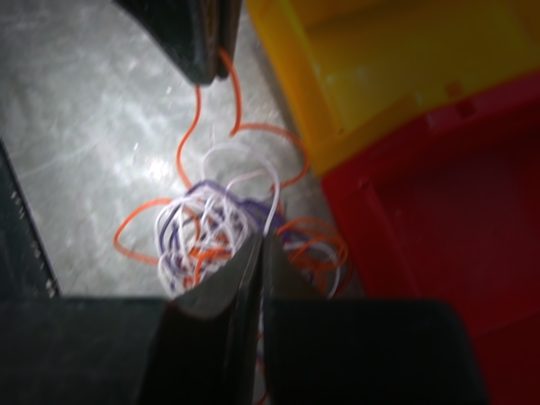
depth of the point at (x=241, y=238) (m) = 0.189
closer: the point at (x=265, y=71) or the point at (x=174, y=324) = point at (x=174, y=324)
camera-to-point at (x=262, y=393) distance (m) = 0.078
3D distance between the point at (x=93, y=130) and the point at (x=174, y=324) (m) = 0.228
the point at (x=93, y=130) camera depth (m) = 0.223
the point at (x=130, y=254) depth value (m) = 0.203
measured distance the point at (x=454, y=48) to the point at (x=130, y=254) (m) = 0.249
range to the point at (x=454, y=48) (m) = 0.218
